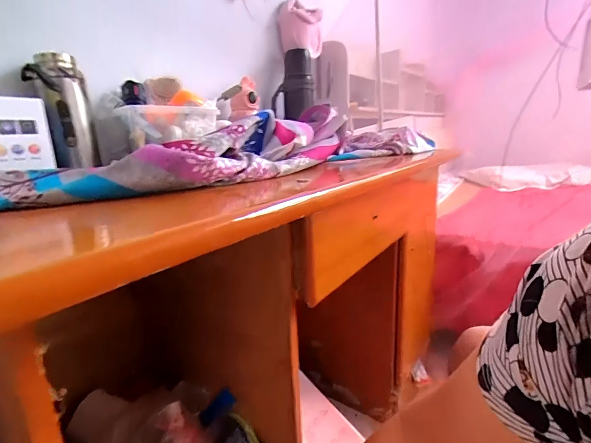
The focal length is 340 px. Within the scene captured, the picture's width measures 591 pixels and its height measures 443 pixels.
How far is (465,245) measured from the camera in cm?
104.2

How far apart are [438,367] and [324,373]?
36.5 centimetres

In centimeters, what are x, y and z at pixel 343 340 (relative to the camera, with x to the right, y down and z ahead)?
(14.5, 36.6, 104.3)

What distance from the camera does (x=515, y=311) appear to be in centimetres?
24.0

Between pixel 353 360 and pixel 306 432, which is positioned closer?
pixel 306 432

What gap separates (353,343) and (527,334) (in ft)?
2.890

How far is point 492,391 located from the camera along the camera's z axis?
9.54 inches

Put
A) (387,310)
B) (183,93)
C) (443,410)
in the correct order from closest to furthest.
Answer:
1. (443,410)
2. (183,93)
3. (387,310)

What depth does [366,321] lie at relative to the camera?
1.042 meters

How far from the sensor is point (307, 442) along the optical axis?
2.525 feet

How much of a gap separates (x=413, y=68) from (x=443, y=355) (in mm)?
1508

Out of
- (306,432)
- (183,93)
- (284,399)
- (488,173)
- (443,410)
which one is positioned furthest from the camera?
(488,173)

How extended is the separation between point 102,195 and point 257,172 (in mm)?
192

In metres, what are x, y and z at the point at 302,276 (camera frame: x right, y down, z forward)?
(0.009, 0.074, 0.457)

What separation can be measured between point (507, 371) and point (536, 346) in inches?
1.14

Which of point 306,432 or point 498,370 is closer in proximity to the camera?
point 498,370

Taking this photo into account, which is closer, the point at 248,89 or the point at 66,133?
the point at 66,133

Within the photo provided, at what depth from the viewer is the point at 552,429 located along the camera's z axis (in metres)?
0.210

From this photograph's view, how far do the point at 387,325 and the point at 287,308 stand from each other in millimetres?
672

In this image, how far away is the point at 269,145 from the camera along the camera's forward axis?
20.23 inches

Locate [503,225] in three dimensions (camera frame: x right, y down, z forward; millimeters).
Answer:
(1030, 18, 1744)

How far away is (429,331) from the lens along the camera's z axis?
3.625ft

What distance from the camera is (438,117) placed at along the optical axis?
2389 mm
